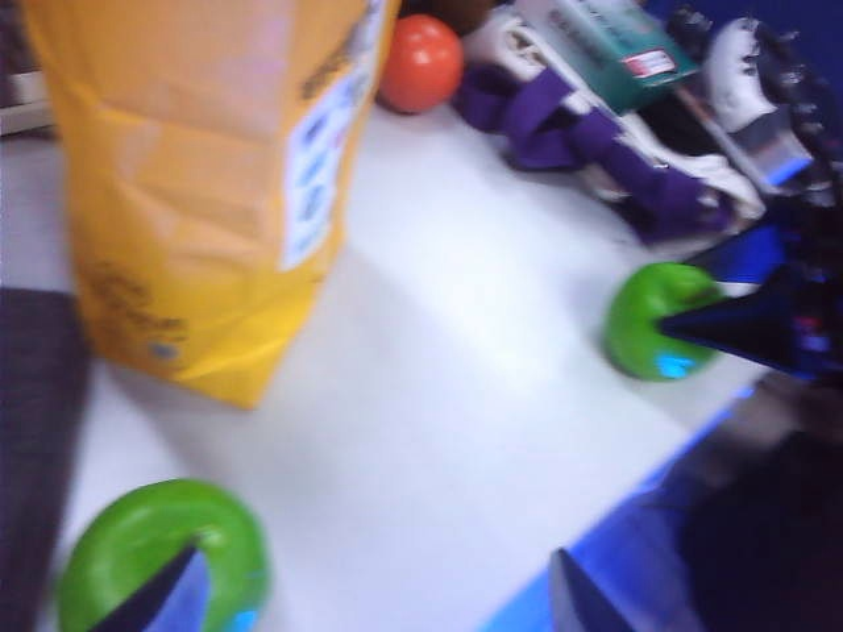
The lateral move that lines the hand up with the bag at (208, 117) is 6 centimetres left.
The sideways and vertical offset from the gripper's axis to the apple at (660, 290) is 16 centimetres right and 10 centimetres down.
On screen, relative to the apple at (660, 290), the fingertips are lower.
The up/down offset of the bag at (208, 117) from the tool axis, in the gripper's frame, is 5 centimetres up.
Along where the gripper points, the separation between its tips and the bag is 12 centimetres.
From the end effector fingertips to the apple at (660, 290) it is 34 centimetres.
